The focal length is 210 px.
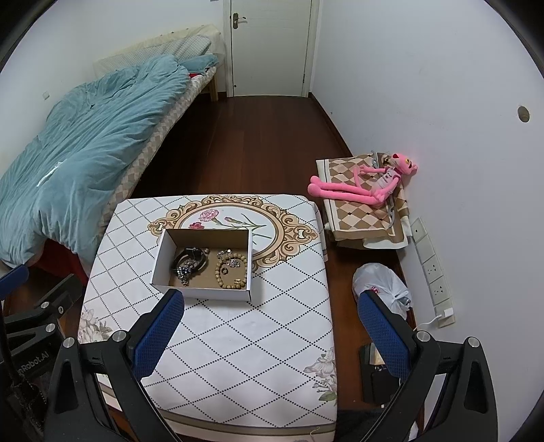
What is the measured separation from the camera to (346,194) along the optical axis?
86.5 cm

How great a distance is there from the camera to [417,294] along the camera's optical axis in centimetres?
71.0

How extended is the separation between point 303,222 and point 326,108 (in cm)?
172.1

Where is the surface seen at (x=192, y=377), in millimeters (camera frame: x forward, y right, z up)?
(299, -144, -269)

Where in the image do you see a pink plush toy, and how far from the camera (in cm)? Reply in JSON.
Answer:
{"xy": [360, 187], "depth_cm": 90.3}

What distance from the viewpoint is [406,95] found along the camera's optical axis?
64.4 cm

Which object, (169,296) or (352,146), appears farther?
(352,146)

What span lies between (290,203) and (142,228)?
39.5 centimetres

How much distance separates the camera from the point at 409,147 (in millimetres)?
718

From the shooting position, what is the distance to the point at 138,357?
0.191 feet

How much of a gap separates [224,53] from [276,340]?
2408 millimetres

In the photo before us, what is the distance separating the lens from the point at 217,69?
1.75 m

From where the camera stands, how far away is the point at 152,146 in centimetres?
74.0

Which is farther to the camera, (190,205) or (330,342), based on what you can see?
(190,205)

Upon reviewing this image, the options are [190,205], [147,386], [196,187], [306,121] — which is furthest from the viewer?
[306,121]

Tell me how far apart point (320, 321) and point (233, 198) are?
366 millimetres

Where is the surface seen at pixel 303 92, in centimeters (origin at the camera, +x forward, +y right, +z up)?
(209.4, 39.3, 165.4)

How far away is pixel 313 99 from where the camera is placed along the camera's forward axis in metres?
2.03
